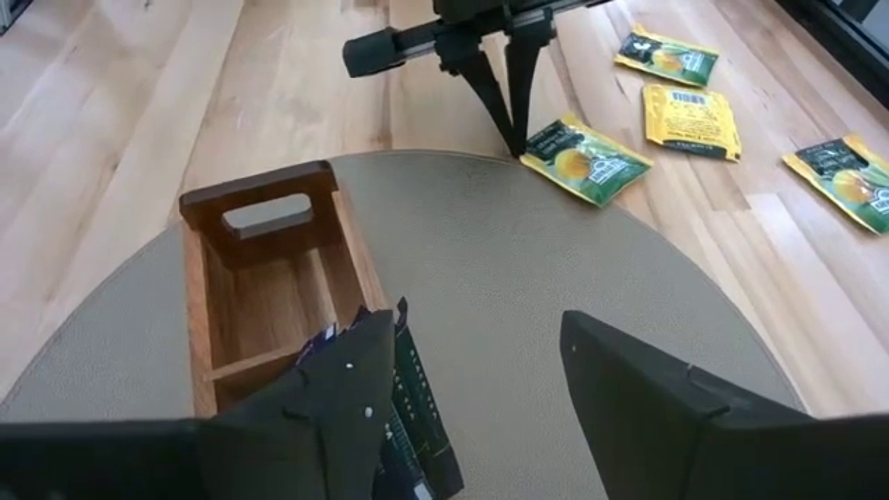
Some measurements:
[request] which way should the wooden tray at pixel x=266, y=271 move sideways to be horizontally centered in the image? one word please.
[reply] Right
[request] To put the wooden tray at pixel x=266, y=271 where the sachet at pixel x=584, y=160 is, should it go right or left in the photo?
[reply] Right
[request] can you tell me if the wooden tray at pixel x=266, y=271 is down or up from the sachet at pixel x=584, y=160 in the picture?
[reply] Down
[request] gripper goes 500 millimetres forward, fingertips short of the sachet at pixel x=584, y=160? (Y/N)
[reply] N
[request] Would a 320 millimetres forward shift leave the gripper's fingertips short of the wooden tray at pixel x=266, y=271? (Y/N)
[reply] N
